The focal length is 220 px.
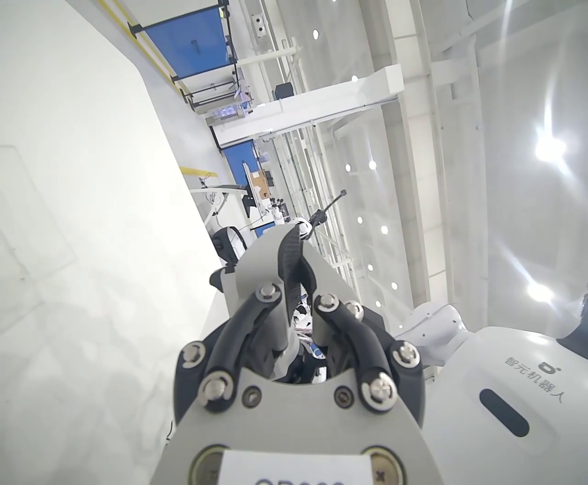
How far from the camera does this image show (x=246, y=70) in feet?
15.194

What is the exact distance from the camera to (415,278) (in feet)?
16.117

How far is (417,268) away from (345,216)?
209.5 cm

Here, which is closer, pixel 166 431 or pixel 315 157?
pixel 166 431

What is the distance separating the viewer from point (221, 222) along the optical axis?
126.27 inches

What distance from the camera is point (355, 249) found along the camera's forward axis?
600.2 cm

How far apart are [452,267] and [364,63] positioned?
13.690 ft

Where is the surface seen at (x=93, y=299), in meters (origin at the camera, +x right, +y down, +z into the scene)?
(-0.210, 0.058, 0.214)

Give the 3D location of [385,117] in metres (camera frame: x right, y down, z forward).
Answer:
(1.695, -2.432, 4.174)

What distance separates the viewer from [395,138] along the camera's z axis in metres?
4.172

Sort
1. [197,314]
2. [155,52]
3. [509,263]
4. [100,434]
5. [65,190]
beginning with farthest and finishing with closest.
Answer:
1. [509,263]
2. [155,52]
3. [197,314]
4. [65,190]
5. [100,434]

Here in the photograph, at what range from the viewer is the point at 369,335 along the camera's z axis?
75mm

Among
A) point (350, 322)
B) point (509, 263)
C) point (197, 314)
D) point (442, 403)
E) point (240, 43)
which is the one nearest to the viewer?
point (350, 322)

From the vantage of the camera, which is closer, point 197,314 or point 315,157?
point 197,314

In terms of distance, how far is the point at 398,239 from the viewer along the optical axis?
4939 millimetres

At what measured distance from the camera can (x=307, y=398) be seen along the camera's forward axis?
5.8 cm

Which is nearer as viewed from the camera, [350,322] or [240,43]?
[350,322]

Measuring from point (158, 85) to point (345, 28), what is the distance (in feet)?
11.397

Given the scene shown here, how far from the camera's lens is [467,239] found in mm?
3712

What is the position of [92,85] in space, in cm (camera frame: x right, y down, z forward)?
(-33.2, -25.3, 32.3)

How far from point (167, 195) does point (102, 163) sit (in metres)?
0.187

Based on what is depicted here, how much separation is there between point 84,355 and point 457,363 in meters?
0.497

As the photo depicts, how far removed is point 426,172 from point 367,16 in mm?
2884
